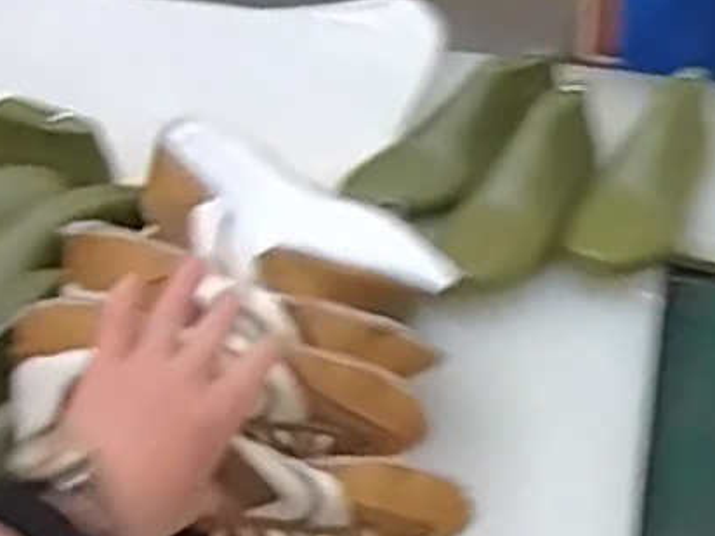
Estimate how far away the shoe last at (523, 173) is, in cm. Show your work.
Edge pixels: (590, 118), (461, 281)
Actual size: about 16.6 cm
Size in the image = sqrt((590 - 461)^2 + (281 - 118)^2) = 208 px
Focal length: about 1130 px
Depth = focal length * actual size / size in the image = 1130 * 16.6 / 208 = 90.2 cm
